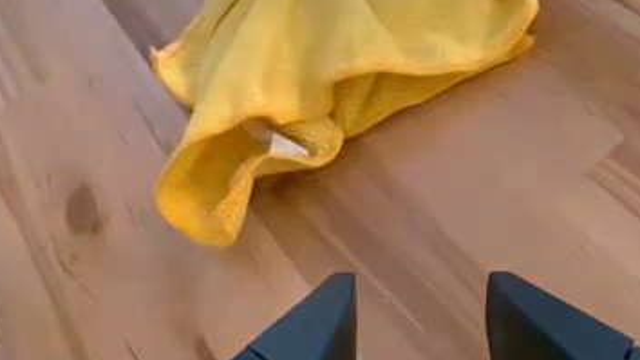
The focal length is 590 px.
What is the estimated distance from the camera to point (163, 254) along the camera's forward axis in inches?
10.40

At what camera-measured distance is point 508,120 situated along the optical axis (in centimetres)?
23.8

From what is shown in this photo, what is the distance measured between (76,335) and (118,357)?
0.086 ft

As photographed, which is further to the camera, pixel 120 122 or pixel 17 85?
pixel 17 85

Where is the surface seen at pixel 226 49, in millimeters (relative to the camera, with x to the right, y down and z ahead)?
(-43, -61, 284)

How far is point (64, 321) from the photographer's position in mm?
265

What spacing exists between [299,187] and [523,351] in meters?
0.180

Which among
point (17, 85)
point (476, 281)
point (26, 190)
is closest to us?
point (476, 281)

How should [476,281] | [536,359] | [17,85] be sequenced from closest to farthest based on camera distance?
[536,359] < [476,281] < [17,85]

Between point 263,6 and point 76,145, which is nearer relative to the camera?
point 263,6

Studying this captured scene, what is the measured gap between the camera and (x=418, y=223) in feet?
0.751

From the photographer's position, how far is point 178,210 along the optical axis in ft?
0.779

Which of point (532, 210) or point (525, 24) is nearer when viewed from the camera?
point (532, 210)

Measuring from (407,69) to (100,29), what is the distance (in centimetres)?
21.5

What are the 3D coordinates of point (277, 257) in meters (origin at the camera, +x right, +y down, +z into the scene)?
(-0.017, 0.032, 0.243)

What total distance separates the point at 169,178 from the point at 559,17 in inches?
7.14

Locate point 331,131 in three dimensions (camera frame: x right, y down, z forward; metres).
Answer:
(0.006, -0.020, 0.244)

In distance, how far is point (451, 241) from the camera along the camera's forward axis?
0.220 m

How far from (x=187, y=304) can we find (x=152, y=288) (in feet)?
0.067

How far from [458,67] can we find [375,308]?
105 millimetres

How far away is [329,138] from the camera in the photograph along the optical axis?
242 mm

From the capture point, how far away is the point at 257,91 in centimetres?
24.0

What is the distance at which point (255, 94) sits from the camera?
0.239 metres
